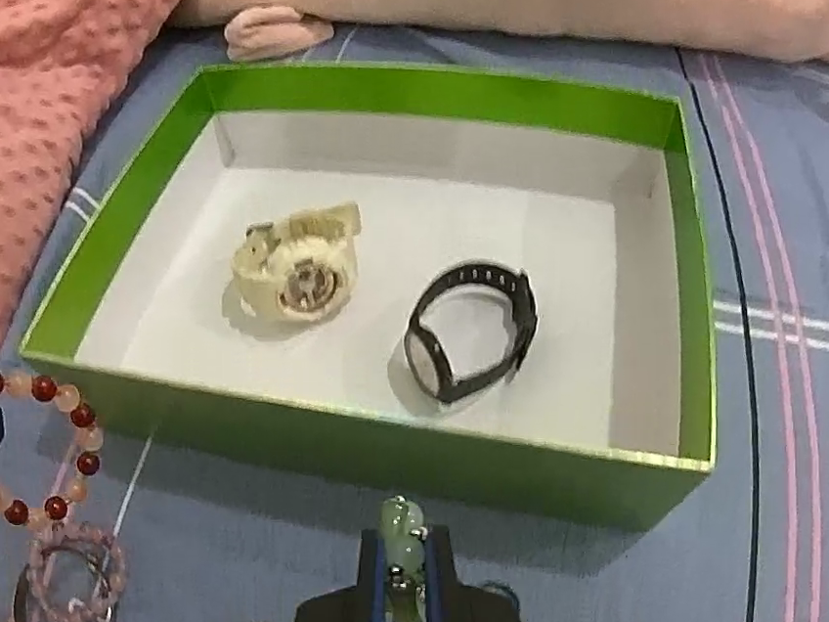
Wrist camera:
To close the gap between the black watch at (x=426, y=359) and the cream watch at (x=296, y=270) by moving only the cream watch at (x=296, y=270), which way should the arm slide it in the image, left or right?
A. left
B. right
B. right
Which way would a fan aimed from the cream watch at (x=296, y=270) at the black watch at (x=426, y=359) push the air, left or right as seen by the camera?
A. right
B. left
A. right
